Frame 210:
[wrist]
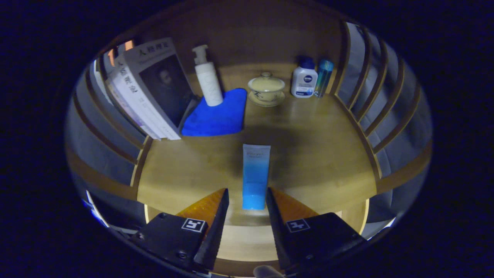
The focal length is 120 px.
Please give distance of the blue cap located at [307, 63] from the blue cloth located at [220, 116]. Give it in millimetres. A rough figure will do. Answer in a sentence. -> A string stretched from the blue cap located at [307, 63] to the blue cloth located at [220, 116] would measure 255 mm.
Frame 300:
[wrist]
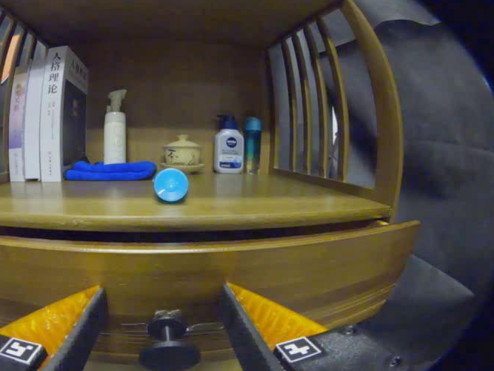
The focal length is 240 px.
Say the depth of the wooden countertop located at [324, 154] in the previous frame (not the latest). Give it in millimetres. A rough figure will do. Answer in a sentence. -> The depth of the wooden countertop located at [324, 154] in the previous frame (not the latest) is 205 mm.
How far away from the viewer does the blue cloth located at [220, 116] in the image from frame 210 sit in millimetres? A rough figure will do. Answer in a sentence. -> Seen from the camera, the blue cloth located at [220, 116] in the image from frame 210 lies at a depth of 287 mm.
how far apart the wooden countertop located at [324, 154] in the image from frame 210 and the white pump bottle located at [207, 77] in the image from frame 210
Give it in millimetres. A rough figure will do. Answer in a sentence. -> The actual distance between the wooden countertop located at [324, 154] in the image from frame 210 and the white pump bottle located at [207, 77] in the image from frame 210 is close to 322 mm.
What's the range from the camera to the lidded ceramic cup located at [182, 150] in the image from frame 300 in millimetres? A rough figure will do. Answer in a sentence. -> The distance from the camera to the lidded ceramic cup located at [182, 150] in the image from frame 300 is 439 mm.
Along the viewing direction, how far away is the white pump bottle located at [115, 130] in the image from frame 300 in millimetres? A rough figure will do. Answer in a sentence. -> The white pump bottle located at [115, 130] in the image from frame 300 appears at a camera distance of 421 mm.
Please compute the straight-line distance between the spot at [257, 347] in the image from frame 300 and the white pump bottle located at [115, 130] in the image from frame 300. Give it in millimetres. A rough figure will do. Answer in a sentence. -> In the real scene, the spot at [257, 347] in the image from frame 300 and the white pump bottle located at [115, 130] in the image from frame 300 are separated by 485 mm, point to point.
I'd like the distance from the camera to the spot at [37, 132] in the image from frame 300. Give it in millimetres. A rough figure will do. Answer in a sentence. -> The spot at [37, 132] in the image from frame 300 has a depth from the camera of 266 mm.
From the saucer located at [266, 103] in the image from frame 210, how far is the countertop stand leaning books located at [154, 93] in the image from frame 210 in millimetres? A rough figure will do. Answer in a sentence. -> A straight line from the saucer located at [266, 103] in the image from frame 210 to the countertop stand leaning books located at [154, 93] in the image from frame 210 would be 261 mm long.
